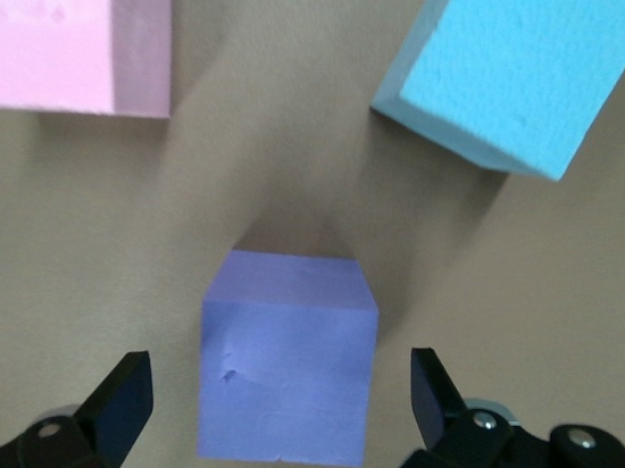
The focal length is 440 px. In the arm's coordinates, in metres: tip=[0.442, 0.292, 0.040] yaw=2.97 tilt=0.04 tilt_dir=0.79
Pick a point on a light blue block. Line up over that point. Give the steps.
Light blue block: at (518, 59)
Going straight down, the gripper lands at: (281, 357)
Offset right in the image ≈ 0.075 m
Offset up in the image ≈ 0.103 m
Image right, in the arm's axes = (cos(yaw), sin(yaw)) = (cos(2.97), sin(2.97)) = (-0.985, 0.171)
Image up, in the arm's axes = (-sin(yaw), cos(yaw)) = (-0.171, -0.985)
Move = offset right × image right + offset up × image up = 0.075 × (-0.985, 0.171) + 0.103 × (-0.171, -0.985) = (-0.091, -0.089) m
Goal = tip + move = (0.442, 0.292) + (-0.091, -0.089) = (0.351, 0.203) m
Distance to move = √((-0.091)² + (-0.089)²) = 0.127 m
Lined up to begin with (within 0.02 m)? 0.127 ≥ 0.02, so no
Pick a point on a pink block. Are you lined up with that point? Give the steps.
Pink block: at (41, 18)
Going straight down, the gripper lands at: (281, 357)
Offset right in the image ≈ -0.069 m
Offset up in the image ≈ 0.118 m
Image right, in the arm's axes = (cos(yaw), sin(yaw)) = (cos(2.97), sin(2.97)) = (-0.985, 0.171)
Image up, in the arm's axes = (-sin(yaw), cos(yaw)) = (-0.171, -0.985)
Move = offset right × image right + offset up × image up = -0.069 × (-0.985, 0.171) + 0.118 × (-0.171, -0.985) = (0.048, -0.128) m
Goal = tip + move = (0.442, 0.292) + (0.048, -0.128) = (0.490, 0.164) m
Distance to move = √(0.048² + (-0.128)²) = 0.137 m
Lined up (within 0.02 m)? 0.137 ≥ 0.02, so no
